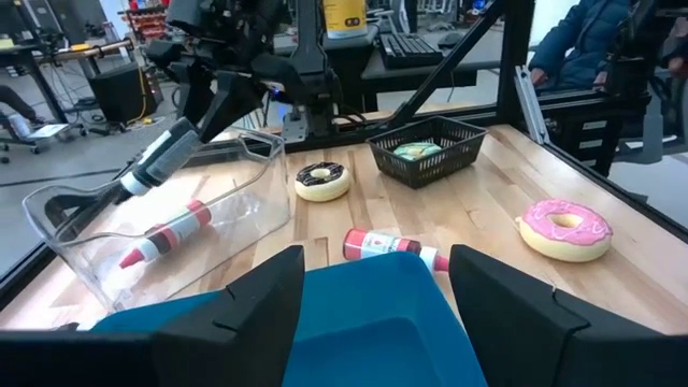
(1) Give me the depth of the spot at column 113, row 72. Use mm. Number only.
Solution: 3756
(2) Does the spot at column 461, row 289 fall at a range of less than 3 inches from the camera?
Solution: no
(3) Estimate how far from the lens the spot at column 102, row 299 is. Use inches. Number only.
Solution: 13.6
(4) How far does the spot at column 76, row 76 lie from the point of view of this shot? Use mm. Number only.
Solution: 4293
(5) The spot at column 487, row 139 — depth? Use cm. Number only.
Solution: 62.5
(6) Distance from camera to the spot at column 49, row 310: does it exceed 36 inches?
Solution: no
